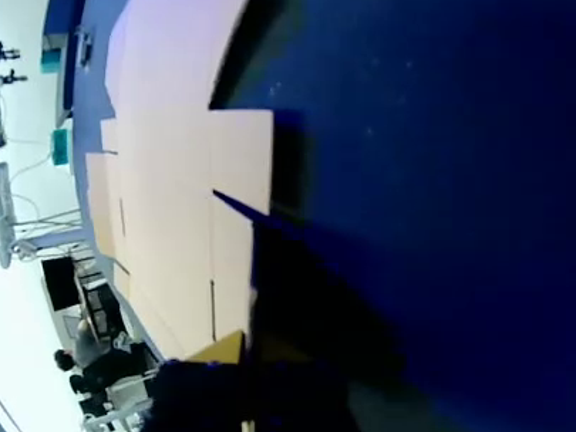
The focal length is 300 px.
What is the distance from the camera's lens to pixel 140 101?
0.208 meters

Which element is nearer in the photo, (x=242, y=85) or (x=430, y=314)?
(x=430, y=314)

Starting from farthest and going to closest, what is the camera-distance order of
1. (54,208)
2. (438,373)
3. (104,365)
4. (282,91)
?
1. (54,208)
2. (104,365)
3. (282,91)
4. (438,373)

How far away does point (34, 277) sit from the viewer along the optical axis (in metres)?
2.255

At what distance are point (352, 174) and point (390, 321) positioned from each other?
0.048 metres

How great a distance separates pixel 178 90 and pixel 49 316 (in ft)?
11.833

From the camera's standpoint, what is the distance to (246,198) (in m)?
0.119

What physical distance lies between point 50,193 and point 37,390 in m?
2.555

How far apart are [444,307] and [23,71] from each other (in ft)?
11.194

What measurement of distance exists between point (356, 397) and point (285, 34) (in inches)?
5.60

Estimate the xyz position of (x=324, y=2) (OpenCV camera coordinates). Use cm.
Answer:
(1.6, -7.4, 8.4)

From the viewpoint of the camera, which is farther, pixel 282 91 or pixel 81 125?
pixel 81 125

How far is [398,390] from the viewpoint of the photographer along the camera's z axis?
8.6 cm

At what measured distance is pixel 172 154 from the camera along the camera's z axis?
0.562ft

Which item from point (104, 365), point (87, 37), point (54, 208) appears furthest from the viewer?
point (54, 208)

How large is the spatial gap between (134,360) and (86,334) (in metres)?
0.537

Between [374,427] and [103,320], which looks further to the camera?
[103,320]

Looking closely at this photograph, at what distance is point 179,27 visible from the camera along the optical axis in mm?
149

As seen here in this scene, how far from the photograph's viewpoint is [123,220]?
0.929 ft

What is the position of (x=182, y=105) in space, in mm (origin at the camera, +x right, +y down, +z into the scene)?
(-59, -64, 156)

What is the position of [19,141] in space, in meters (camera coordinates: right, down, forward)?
(-2.560, -0.754, 1.935)

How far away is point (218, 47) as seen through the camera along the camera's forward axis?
124mm

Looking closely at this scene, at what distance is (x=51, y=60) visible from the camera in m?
1.376
